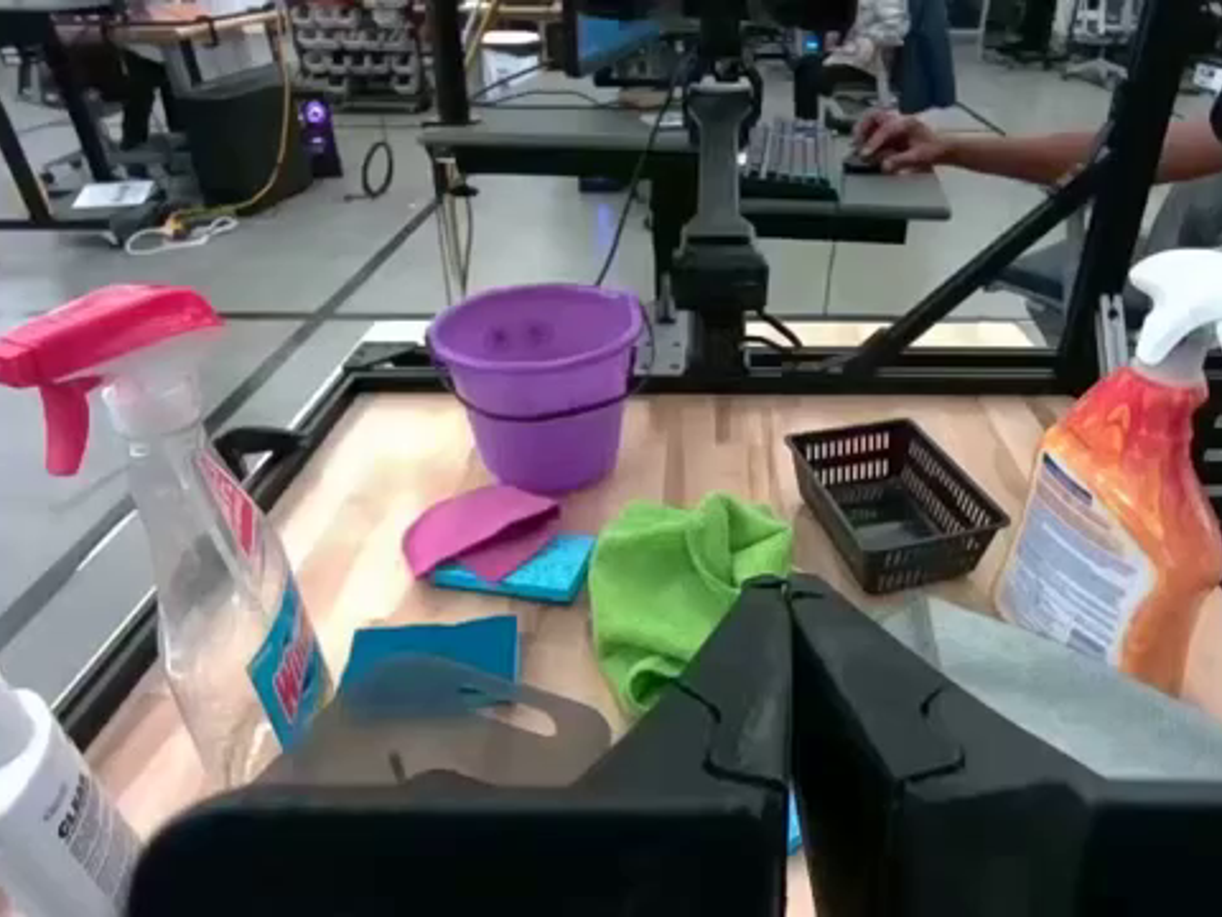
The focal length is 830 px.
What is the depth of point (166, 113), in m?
3.88
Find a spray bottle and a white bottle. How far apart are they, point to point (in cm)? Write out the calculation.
Spray bottle: pixel (1116, 561), depth ≈ 45.4 cm
White bottle: pixel (24, 803), depth ≈ 27.8 cm
Offset across the image ≈ 46.3 cm
Depth offset = 45.4 - 27.8 = 17.6 cm
Distance = √(offset across the image² + depth offset²) = √(46.3² + 17.6²) = 49.5 cm
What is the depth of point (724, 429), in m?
0.77
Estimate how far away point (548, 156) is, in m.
1.20
